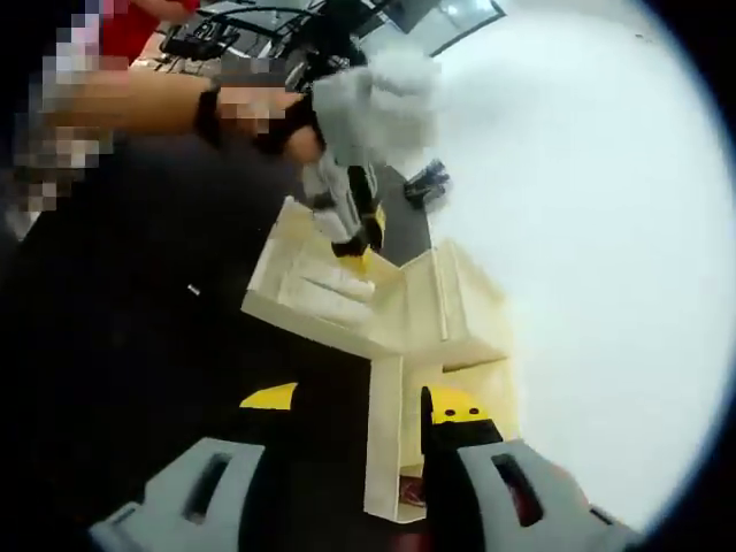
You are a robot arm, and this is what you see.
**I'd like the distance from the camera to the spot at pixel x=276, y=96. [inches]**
From the lens, the spot at pixel x=276, y=96 is about 5.1 in away.

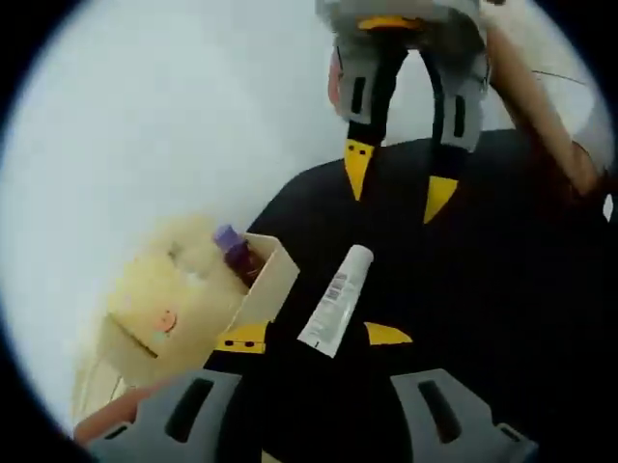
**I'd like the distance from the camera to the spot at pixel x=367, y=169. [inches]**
From the lens, the spot at pixel x=367, y=169 is about 5.7 in away.

